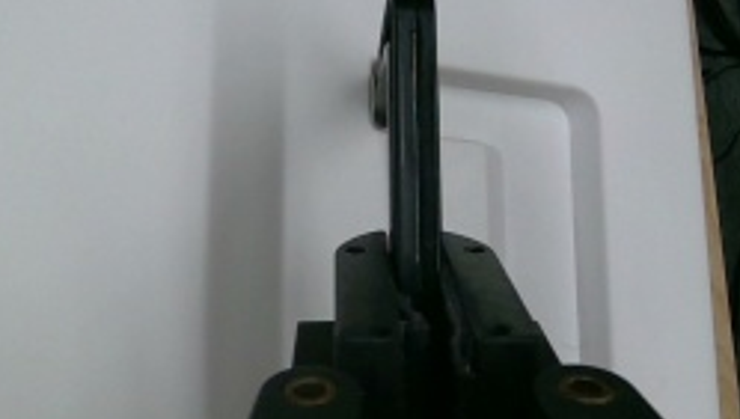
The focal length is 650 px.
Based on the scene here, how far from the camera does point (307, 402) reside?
0.068 m

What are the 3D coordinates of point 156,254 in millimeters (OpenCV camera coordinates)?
(-58, 12, 172)

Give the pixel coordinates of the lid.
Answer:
[111,182]

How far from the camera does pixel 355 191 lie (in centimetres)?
19.4

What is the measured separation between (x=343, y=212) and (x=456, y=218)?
0.121 ft

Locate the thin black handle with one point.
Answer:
(411, 108)

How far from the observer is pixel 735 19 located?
4.530 ft

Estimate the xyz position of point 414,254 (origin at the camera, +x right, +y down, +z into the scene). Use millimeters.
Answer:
(6, 6, 91)

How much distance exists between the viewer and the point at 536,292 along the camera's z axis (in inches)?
8.05

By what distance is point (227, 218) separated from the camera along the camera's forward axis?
0.180m

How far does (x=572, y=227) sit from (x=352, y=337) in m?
0.157

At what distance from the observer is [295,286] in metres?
0.183

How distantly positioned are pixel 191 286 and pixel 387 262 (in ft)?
0.308

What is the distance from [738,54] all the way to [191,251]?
1484 millimetres

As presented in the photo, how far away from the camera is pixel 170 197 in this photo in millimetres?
176

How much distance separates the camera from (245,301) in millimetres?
177
